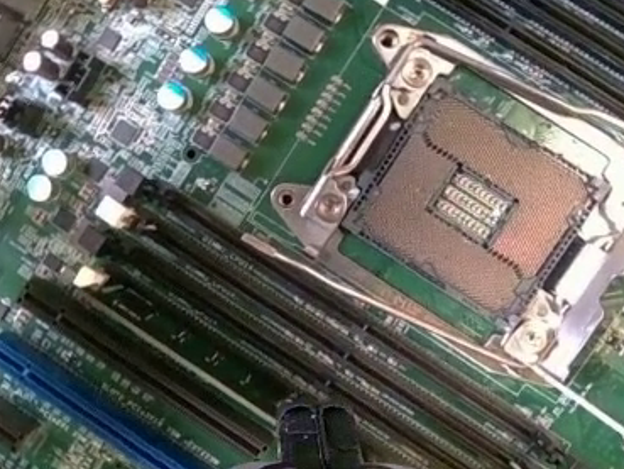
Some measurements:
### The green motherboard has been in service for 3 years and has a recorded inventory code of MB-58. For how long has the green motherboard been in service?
The green motherboard has been in service for 3 years.

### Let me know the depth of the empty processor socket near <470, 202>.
20.3 cm

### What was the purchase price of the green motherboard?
The purchase price of the motherboard cannot be determined from the photo.

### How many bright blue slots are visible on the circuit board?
There is one bright blue slot visible.

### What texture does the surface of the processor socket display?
A dense grid of tiny contacts

